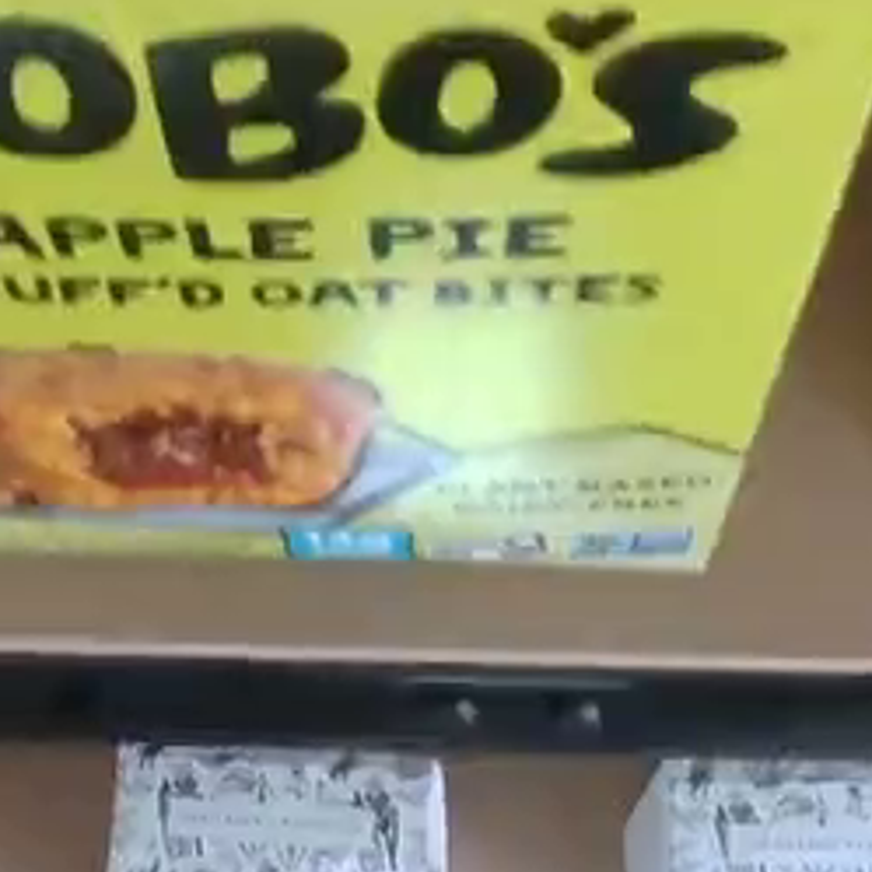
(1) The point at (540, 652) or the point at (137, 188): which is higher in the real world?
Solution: The point at (137, 188) is higher.
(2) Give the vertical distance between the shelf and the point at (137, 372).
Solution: Its height is 7.4 centimetres.
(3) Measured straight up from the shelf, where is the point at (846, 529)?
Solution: Its height is 0.0 centimetres.
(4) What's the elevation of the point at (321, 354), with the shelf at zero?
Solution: It's 7.8 centimetres up.
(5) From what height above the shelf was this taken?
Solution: The camera is at 31.9 centimetres.
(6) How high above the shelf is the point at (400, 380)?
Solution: Its height is 7.1 centimetres.
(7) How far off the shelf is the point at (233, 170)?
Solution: Its height is 12.1 centimetres.
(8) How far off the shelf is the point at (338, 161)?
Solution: Its height is 12.2 centimetres.
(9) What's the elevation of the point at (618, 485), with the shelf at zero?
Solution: Its height is 3.7 centimetres.
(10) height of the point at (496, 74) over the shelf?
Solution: It's 13.7 centimetres up.
